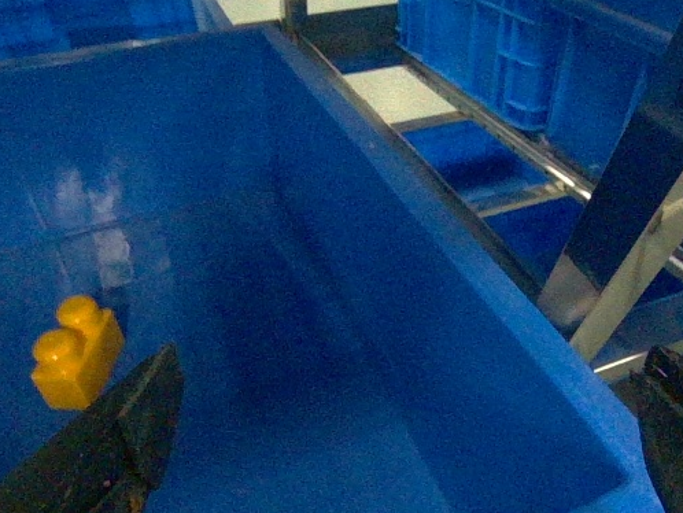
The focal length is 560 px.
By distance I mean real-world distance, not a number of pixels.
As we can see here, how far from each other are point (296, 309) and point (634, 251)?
0.266m

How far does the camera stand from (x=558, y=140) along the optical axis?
64.3 cm

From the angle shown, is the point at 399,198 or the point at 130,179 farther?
the point at 130,179

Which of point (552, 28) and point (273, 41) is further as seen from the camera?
point (552, 28)

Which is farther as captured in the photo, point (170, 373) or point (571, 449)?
point (571, 449)

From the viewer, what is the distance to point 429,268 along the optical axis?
10.88 inches

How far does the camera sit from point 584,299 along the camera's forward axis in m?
0.327

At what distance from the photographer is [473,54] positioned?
2.453 feet

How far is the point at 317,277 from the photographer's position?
1.615 feet

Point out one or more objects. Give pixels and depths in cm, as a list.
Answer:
- yellow block [74,350]: 37.5 cm

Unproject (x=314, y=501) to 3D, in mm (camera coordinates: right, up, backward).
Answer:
(-17, -151, -341)

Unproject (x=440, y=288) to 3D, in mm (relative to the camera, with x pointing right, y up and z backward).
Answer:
(48, -16, -270)

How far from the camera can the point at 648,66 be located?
480mm

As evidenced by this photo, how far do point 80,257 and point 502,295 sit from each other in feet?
1.405

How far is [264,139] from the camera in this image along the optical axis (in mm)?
565

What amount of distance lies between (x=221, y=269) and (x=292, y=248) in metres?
0.068

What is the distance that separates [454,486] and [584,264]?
0.149m

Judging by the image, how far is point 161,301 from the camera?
0.478 m
